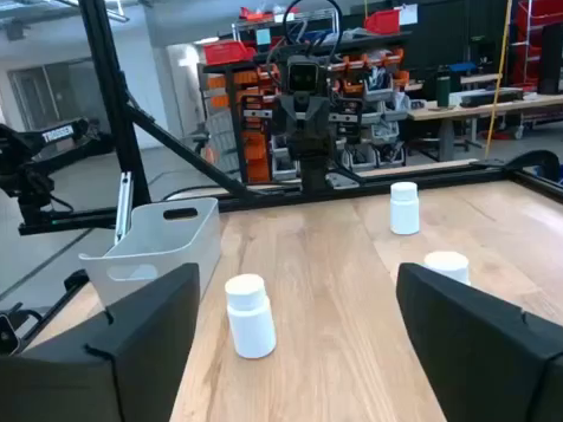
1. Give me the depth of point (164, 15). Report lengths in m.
roughly 4.769 m
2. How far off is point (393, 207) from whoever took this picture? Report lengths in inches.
roughly 22.9 in
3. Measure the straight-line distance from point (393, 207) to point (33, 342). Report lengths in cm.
roughly 50.5 cm
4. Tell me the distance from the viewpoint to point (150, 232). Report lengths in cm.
roughly 59.2 cm
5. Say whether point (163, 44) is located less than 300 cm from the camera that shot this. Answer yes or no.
no
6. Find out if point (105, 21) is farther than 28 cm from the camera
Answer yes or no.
yes
